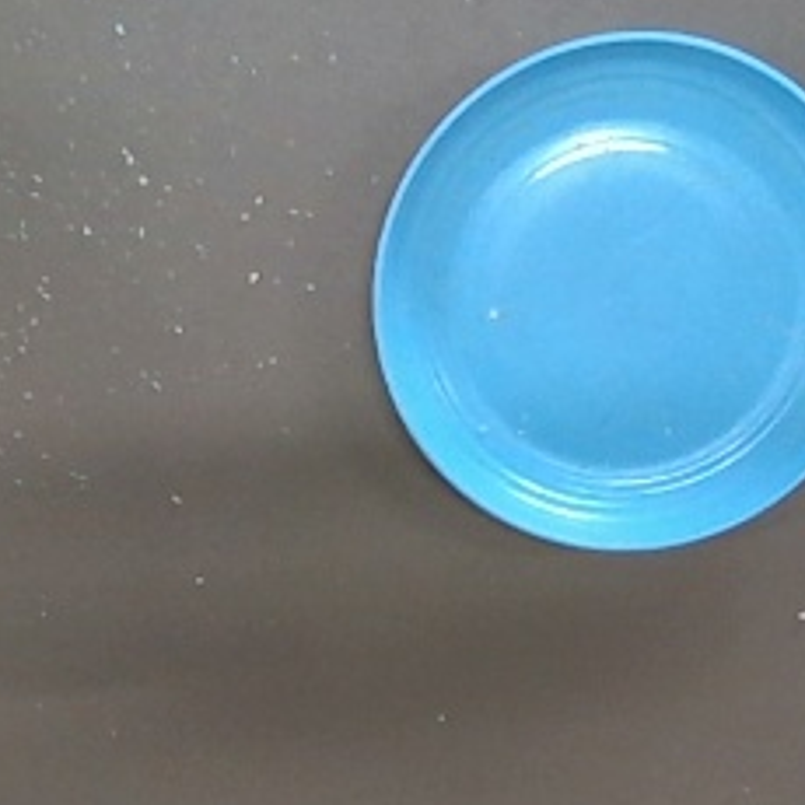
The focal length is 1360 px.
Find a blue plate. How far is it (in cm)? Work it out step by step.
Pixel: (635, 243)
Endpoints: (633, 33), (633, 547)
Size in pixels = 547 − 33 = 514 px
Real size ≈ 19.6 cm
Depth = focal length × real size ÷ size in pixels = 1360 × 19.6 ÷ 514 = 51.9 cm
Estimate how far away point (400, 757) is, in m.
0.589
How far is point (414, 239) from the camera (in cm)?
51.8
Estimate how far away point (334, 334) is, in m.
0.543
